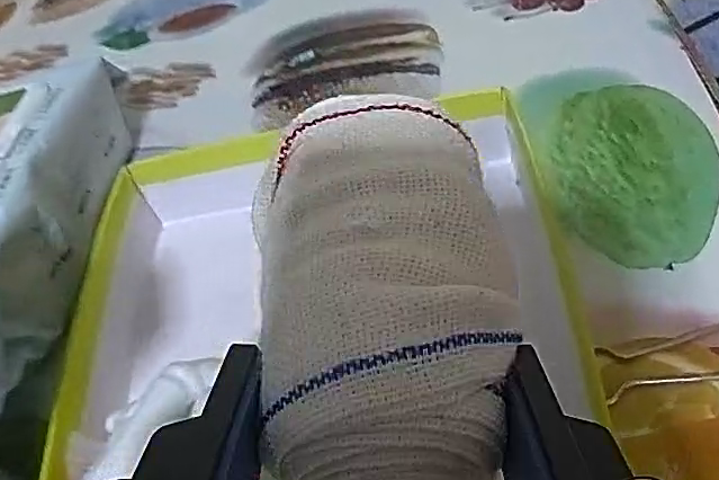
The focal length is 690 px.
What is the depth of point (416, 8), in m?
0.353
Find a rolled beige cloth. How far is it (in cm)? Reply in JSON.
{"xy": [384, 269], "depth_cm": 10.9}
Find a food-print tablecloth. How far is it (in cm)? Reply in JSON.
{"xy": [626, 157], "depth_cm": 25.2}
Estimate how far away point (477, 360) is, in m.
0.103
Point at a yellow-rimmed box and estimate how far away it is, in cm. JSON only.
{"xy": [91, 269], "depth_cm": 22.7}
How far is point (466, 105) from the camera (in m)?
0.245
